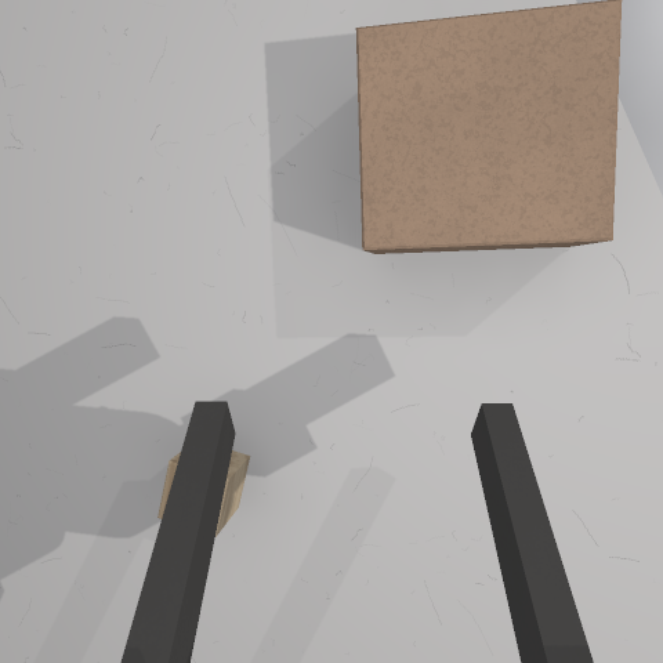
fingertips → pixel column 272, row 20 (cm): 15
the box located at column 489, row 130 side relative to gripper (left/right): right
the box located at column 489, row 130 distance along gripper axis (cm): 5
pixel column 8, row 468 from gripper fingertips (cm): 19
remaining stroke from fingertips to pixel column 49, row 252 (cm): 9
